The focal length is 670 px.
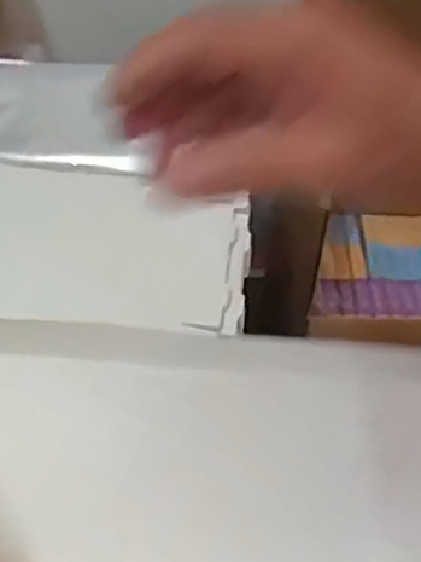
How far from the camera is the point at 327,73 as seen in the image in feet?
0.856

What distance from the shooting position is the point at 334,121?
0.255 metres

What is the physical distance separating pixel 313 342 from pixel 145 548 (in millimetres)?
153

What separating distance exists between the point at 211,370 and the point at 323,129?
17.0cm

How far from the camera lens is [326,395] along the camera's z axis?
1.314 feet

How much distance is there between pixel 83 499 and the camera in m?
0.343

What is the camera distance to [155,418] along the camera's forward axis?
0.372 metres

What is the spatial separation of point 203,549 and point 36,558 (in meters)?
0.089

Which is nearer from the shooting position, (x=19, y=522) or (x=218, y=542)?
(x=19, y=522)

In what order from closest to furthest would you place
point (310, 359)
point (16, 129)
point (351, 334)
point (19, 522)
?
point (19, 522), point (310, 359), point (16, 129), point (351, 334)

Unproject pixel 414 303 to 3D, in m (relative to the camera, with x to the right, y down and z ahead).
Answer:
(0.337, 0.041, 1.122)

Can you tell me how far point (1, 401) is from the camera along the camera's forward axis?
341mm

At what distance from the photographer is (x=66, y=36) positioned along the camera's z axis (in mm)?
938

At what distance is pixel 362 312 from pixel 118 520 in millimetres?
770

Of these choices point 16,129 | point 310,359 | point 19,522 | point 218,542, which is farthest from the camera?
point 16,129

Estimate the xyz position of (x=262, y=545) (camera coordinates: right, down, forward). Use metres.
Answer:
(0.029, 0.147, 0.365)

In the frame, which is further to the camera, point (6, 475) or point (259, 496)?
point (259, 496)

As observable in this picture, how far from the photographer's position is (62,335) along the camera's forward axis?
1.186 ft

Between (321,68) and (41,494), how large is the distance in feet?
0.785

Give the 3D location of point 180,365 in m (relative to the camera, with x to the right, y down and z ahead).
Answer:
(-0.017, 0.049, 0.379)

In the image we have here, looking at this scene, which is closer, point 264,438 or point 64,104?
point 264,438

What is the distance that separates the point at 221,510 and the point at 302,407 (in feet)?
0.250

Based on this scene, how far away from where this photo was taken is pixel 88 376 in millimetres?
364
